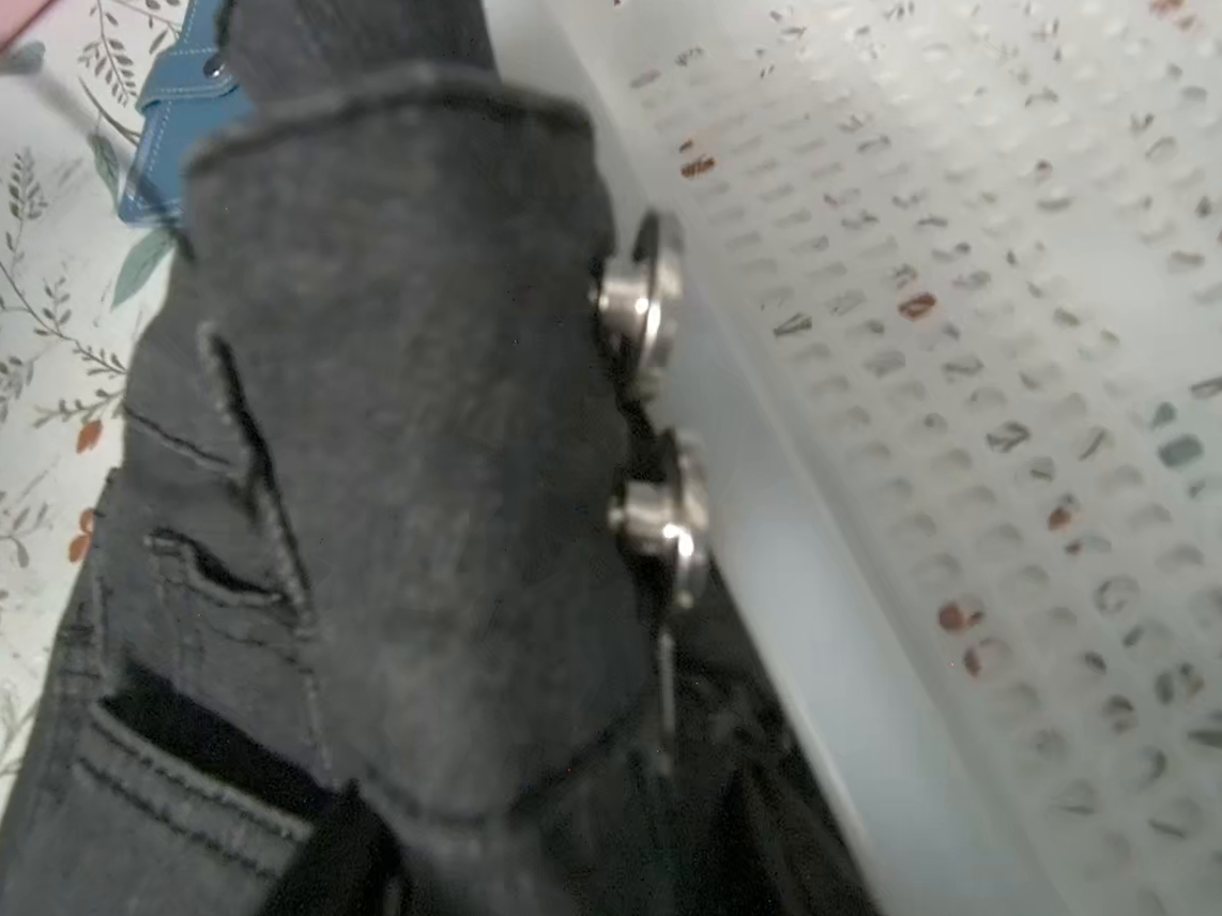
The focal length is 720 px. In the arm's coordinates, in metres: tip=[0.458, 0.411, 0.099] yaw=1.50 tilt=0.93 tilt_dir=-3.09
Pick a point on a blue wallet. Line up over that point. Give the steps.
Blue wallet: at (195, 101)
Spot straight below the gripper: (641, 781)
Error right in the picture ≈ -0.147 m
Error up in the picture ≈ 0.194 m
Picture right, in the arm's axes = (cos(yaw), sin(yaw)) = (cos(1.50), sin(1.50)) = (0.071, 0.997)
Picture up, in the arm's axes = (-sin(yaw), cos(yaw)) = (-0.997, 0.071)
Move = error right · picture right + error up · picture up = -0.147 · (0.071, 0.997) + 0.194 · (-0.997, 0.071) = (-0.204, -0.133) m
Target = tip + move = (0.458, 0.411) + (-0.204, -0.133) = (0.254, 0.278) m
Length of the move = √((-0.204)² + (-0.133)²) = 0.244 m
Lined up before moving (within 0.02 m)? 0.244 ≥ 0.02, so no
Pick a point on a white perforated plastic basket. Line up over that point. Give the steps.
White perforated plastic basket: at (1109, 78)
Spot straight below the gripper: (641, 781)
Error right in the picture ≈ 0.143 m
Error up in the picture ≈ 0.173 m
Picture right, in the arm's axes = (cos(yaw), sin(yaw)) = (cos(1.50), sin(1.50)) = (0.071, 0.997)
Picture up, in the arm's axes = (-sin(yaw), cos(yaw)) = (-0.997, 0.071)
Move = error right · picture right + error up · picture up = 0.143 · (0.071, 0.997) + 0.173 · (-0.997, 0.071) = (-0.162, 0.155) m
Target = tip + move = (0.458, 0.411) + (-0.162, 0.155) = (0.296, 0.566) m
Length of the move = √((-0.162)² + 0.155²) = 0.224 m
Lined up before moving (within 0.02 m)? 0.224 ≥ 0.02, so no
